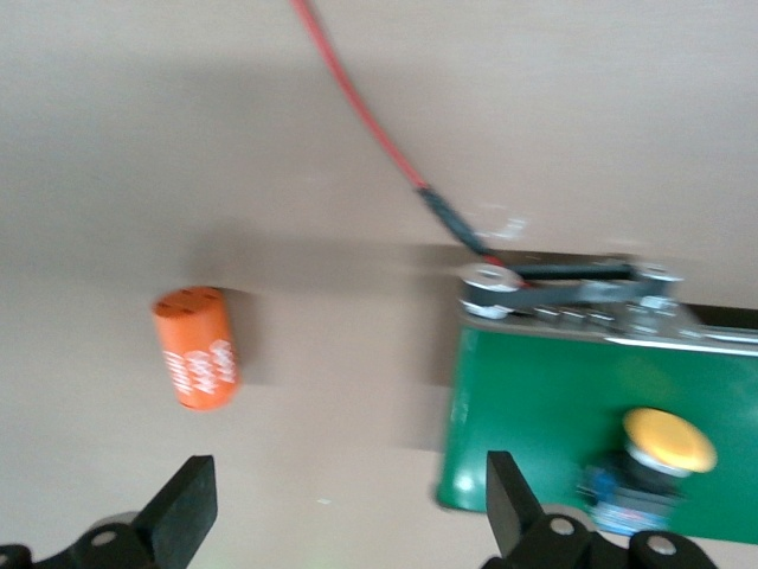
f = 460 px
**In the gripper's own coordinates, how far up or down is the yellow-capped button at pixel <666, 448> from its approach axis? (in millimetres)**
34 down

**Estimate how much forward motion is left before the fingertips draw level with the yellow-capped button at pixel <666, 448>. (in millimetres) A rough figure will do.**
86

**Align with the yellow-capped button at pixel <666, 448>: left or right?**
right

